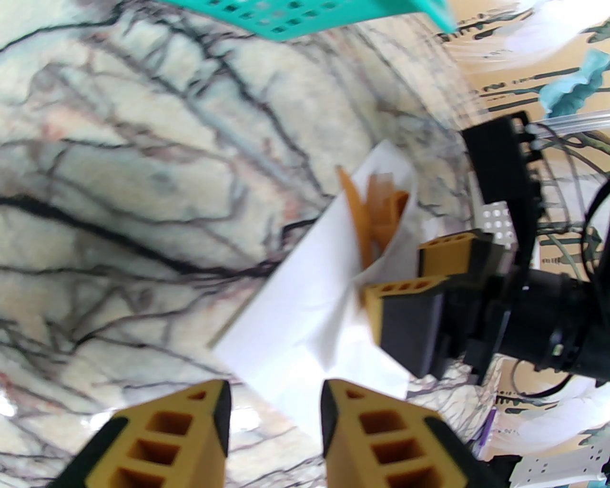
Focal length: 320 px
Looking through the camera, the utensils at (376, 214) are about 20.8 cm away.
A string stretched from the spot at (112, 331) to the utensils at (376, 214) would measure 17.3 cm.
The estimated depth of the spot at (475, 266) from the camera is 19.1 cm.
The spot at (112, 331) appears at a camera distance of 11.1 cm.
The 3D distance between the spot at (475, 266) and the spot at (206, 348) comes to 18.4 cm.
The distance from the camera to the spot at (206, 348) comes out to 13.6 cm.
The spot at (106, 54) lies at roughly 11.2 cm from the camera.
